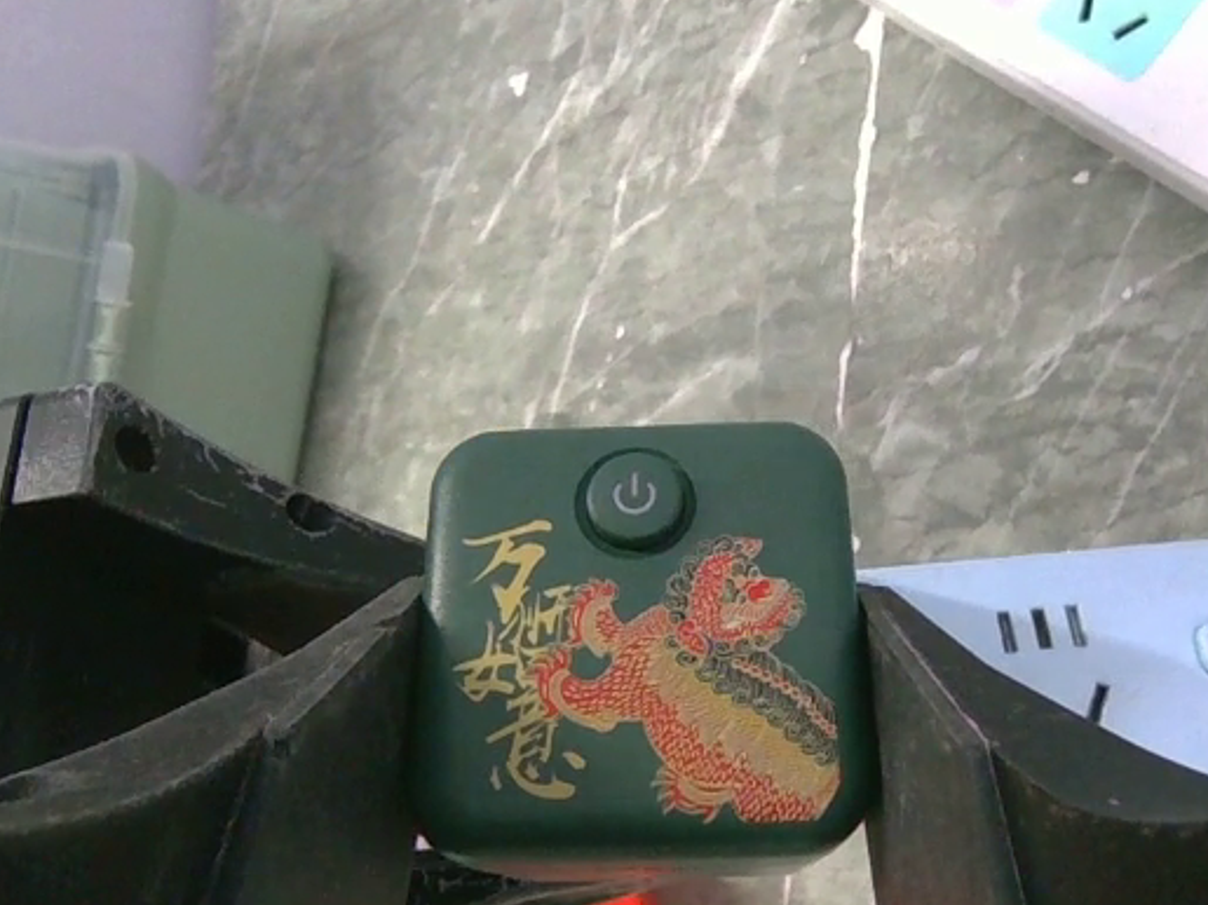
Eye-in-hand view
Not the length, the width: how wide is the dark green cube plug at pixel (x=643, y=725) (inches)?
Just about 2.2in.

